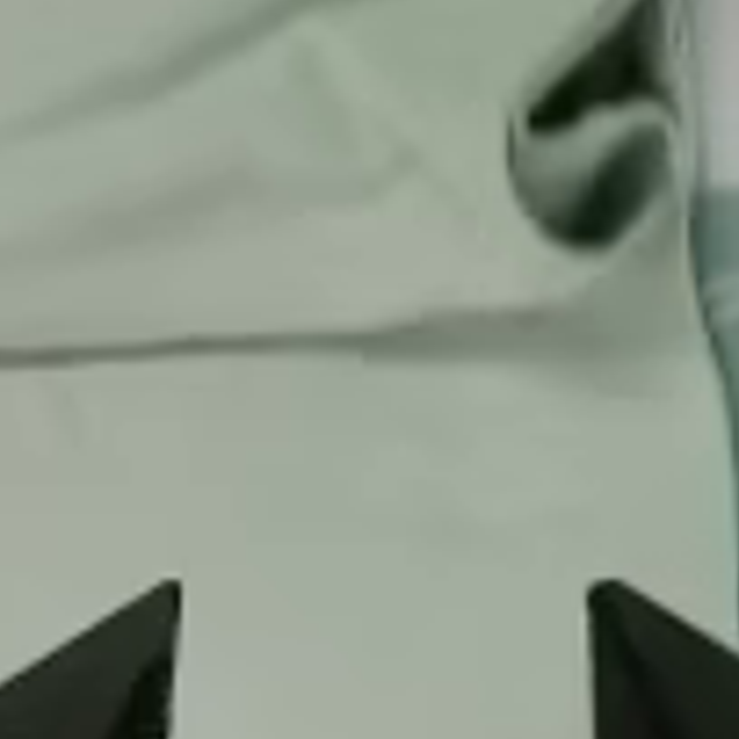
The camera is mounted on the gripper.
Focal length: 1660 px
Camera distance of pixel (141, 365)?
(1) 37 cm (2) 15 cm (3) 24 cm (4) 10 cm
1
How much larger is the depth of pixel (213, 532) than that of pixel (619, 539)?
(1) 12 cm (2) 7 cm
2
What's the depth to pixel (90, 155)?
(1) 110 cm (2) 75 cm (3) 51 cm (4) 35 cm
4
